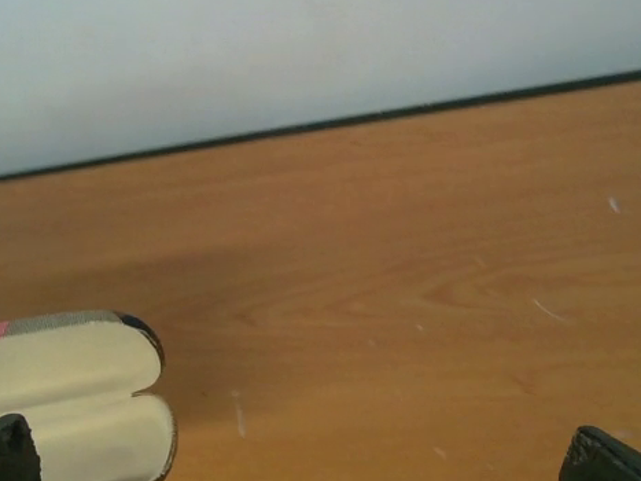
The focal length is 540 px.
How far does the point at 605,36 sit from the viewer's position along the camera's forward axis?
19.02 inches

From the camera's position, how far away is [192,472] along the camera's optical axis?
0.345m

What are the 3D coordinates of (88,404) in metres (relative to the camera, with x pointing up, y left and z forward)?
(-0.088, 0.125, 0.279)

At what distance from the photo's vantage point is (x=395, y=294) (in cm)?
39.7

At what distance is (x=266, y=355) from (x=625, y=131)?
13.31 inches

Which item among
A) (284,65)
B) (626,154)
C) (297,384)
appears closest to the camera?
(297,384)

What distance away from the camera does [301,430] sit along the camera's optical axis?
1.145 ft

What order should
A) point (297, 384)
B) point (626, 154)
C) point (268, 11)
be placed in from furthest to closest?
point (268, 11), point (626, 154), point (297, 384)

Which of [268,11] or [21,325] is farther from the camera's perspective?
[268,11]

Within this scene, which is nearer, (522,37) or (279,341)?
(279,341)

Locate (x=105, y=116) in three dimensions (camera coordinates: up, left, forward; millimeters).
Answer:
(129, 225, 552)

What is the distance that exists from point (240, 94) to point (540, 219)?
0.982 feet

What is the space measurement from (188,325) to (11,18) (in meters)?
0.319

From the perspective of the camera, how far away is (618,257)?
15.01 inches

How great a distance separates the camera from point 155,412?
27.5 cm

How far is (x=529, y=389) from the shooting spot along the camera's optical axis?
338 millimetres

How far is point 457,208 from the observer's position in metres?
0.434

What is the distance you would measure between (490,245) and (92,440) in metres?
0.299

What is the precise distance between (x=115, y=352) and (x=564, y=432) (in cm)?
26.0

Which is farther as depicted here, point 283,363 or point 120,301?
point 120,301

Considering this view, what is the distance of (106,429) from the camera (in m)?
0.277

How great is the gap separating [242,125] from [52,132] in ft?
0.682

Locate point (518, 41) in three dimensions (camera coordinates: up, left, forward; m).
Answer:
(0.175, -0.174, 0.488)
